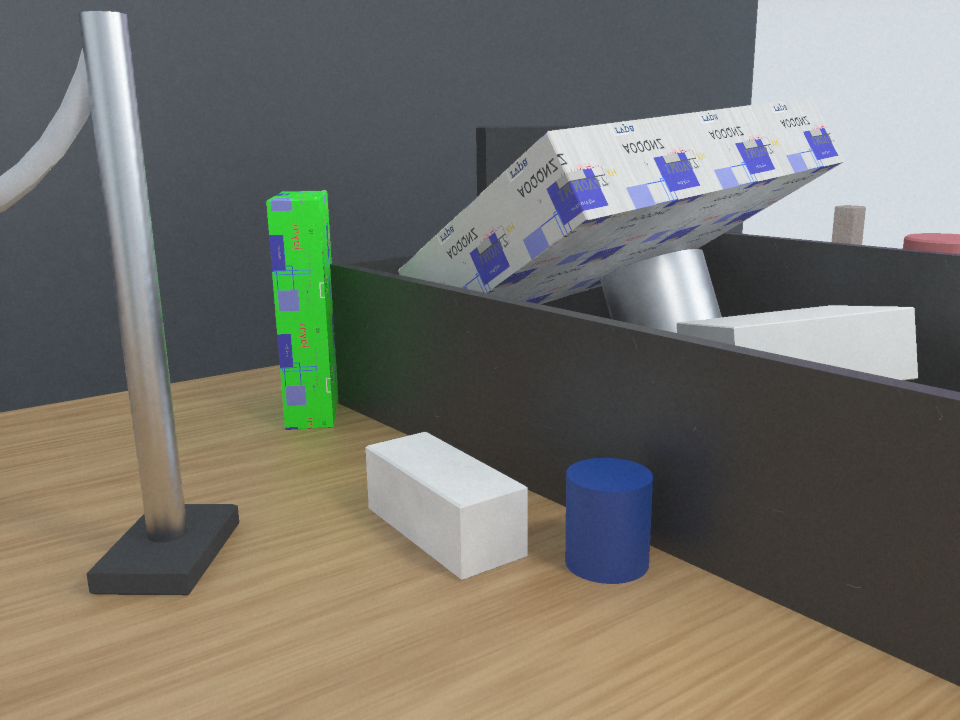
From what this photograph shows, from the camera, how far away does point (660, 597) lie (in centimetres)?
41.2

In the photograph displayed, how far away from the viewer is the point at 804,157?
2.114 ft

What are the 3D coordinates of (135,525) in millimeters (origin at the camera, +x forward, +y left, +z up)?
(464, 191, -92)

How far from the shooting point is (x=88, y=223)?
10.015ft

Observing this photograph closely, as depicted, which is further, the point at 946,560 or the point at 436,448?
the point at 436,448

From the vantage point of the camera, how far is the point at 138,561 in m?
0.425

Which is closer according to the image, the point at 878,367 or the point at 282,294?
the point at 878,367

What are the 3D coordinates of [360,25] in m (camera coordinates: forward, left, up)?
(3.592, 0.514, 1.438)

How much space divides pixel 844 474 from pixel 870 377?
0.045 metres

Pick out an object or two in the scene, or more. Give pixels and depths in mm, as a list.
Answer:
- cylinder (608, 520): 416 mm
- block (448, 503): 428 mm

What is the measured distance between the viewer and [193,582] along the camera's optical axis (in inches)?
16.67

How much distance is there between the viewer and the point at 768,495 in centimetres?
39.8

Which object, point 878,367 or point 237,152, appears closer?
point 878,367

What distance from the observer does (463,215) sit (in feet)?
1.900

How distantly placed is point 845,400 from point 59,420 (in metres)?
0.598

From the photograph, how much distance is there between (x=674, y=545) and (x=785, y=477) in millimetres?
84

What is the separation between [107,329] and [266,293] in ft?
2.157

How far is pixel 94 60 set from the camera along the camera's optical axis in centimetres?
38.0
